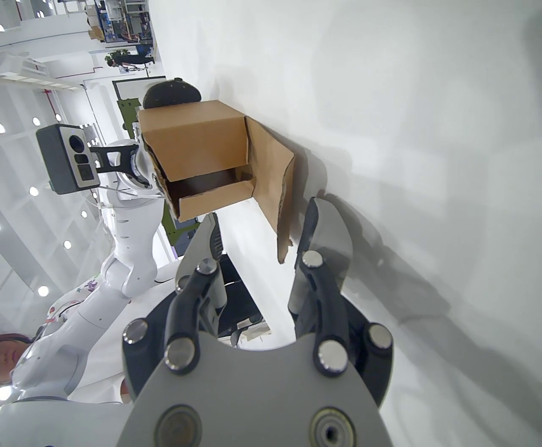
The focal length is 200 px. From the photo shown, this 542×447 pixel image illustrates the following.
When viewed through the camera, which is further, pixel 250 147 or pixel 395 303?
pixel 250 147

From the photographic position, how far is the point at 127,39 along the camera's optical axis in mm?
3992

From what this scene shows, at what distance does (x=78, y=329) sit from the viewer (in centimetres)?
44.8

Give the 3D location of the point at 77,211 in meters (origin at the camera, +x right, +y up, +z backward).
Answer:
(-5.472, 0.080, -5.574)

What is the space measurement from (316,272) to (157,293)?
84.9cm

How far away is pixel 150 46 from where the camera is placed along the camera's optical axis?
409.1 cm

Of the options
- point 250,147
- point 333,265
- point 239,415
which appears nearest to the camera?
point 239,415

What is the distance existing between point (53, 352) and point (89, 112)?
7.37 meters

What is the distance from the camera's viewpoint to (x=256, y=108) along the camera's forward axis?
0.15 metres

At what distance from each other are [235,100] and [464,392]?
231mm

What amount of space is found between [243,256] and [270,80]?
314 mm

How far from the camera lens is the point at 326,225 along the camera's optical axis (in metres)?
0.09

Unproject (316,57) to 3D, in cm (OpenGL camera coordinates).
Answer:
(2.2, 6.8, -8.4)

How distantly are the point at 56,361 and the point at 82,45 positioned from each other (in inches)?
251.09

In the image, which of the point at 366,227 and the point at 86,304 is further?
the point at 86,304

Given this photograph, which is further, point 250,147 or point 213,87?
point 213,87

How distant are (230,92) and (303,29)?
114mm

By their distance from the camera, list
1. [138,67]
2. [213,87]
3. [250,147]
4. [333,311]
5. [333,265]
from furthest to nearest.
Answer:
[138,67] > [213,87] > [250,147] > [333,265] > [333,311]

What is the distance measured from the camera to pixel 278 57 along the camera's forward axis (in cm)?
10.7

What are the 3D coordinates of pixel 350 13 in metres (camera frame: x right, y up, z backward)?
(0.030, 0.069, -0.064)

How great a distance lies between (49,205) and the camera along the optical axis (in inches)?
188.16

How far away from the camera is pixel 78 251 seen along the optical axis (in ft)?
17.33

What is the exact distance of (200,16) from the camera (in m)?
0.19
